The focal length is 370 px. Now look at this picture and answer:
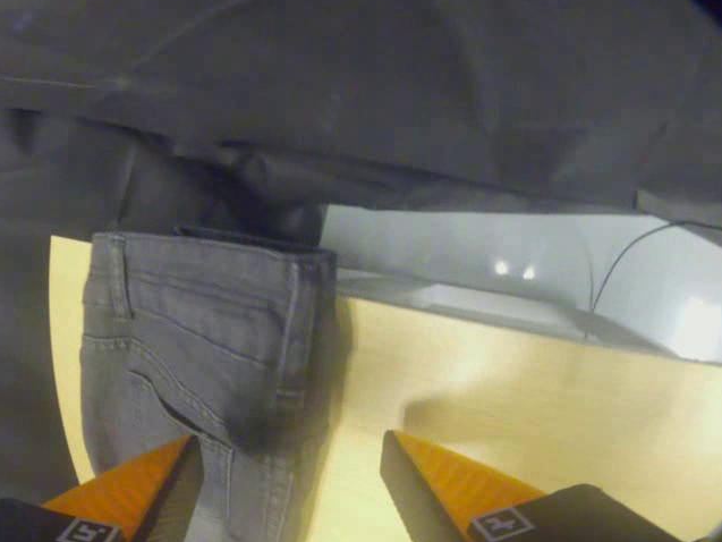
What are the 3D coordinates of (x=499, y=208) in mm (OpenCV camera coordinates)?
(322, -163, 786)

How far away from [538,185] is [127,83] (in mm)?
657

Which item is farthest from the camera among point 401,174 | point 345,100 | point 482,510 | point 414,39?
point 401,174

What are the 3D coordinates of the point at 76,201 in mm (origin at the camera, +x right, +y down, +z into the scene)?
(-437, -136, 433)

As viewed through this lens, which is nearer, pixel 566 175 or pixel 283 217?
pixel 566 175

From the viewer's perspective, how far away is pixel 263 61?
0.997 ft

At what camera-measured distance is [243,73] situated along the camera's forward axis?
1.054ft

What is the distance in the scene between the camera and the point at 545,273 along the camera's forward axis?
792 millimetres

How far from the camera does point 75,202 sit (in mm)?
432

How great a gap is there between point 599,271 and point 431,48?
708 millimetres

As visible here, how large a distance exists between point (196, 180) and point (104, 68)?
424 mm

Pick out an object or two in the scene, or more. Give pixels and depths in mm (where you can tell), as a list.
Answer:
- dark jeans (206, 372)
- white panel (524, 270): 812 mm

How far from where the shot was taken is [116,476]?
0.079 meters

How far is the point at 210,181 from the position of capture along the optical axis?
710mm

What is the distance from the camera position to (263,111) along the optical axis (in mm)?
406

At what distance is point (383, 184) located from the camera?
0.811m

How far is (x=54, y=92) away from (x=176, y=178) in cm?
35.0

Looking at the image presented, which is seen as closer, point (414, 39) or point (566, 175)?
point (414, 39)
